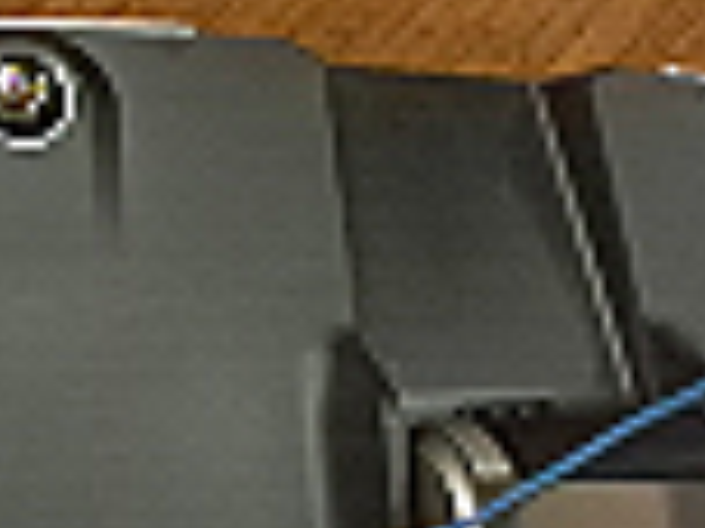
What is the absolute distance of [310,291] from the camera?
1.465 feet

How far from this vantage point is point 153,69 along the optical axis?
0.46m

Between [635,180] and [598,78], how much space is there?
75 millimetres

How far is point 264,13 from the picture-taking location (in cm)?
81.1

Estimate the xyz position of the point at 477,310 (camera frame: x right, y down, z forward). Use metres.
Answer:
(0.077, 0.029, 0.522)

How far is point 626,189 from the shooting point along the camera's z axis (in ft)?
1.81

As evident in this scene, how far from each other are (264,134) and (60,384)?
17.2cm

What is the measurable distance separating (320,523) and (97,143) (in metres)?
0.23

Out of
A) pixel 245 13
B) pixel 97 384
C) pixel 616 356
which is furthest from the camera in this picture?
pixel 245 13

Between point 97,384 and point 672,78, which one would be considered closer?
point 97,384

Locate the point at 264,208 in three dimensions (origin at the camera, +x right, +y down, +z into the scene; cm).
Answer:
(-4.8, -3.0, 45.4)

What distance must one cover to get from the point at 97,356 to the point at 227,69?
17.6cm

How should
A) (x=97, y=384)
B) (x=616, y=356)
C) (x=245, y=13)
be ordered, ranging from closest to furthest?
(x=97, y=384) → (x=616, y=356) → (x=245, y=13)

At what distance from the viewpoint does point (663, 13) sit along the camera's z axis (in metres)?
0.98

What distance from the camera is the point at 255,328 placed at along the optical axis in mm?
435

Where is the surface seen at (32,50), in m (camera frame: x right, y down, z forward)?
(-0.164, -0.109, 0.433)

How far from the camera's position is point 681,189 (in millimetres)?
567

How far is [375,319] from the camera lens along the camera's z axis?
0.50m

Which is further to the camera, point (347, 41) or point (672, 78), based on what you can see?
point (347, 41)

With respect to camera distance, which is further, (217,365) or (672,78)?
(672,78)

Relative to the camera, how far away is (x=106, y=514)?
1.282ft

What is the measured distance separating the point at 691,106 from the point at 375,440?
0.34m

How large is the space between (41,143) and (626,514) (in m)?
0.32
